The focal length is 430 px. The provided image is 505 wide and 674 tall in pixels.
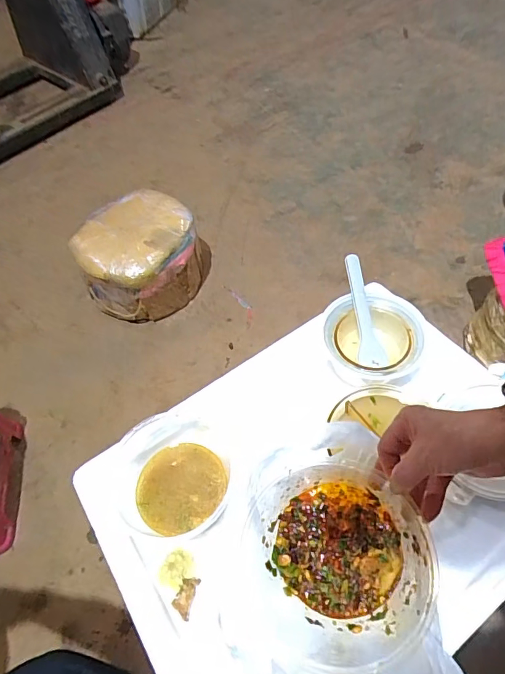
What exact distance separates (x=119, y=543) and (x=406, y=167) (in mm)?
1749

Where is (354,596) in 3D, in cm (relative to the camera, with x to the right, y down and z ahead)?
(9.9, 25.1, 41.8)

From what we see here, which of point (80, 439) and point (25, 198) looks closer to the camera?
point (80, 439)

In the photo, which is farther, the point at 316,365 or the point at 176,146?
the point at 176,146

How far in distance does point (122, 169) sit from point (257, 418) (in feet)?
4.773

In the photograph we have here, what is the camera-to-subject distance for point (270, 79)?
2212mm

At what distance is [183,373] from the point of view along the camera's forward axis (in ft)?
4.042

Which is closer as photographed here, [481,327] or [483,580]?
[483,580]

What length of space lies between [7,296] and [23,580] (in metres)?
0.868

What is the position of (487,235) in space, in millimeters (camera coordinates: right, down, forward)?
(834, -360, 1533)

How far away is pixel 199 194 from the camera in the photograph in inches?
68.28

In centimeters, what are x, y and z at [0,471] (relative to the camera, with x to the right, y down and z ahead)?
(-60.3, 32.2, 103.2)

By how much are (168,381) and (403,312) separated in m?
0.720

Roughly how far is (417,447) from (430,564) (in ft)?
0.345

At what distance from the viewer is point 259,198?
1.689 m

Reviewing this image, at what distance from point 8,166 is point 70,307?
0.711 m

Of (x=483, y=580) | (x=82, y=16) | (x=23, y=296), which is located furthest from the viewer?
(x=82, y=16)

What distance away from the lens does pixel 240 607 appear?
0.557m

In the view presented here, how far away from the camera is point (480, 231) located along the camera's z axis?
1543mm

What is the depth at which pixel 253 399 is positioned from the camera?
68.2 cm

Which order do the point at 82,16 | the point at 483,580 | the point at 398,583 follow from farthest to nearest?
the point at 82,16 > the point at 483,580 > the point at 398,583

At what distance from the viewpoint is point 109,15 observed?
6.348 ft

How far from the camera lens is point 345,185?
5.646 ft
